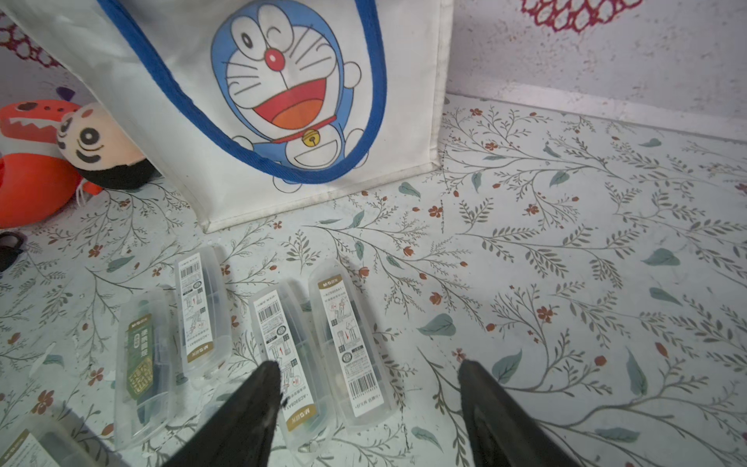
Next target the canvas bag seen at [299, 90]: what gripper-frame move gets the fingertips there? left: 68 mm, up: 87 mm, forward: 210 mm
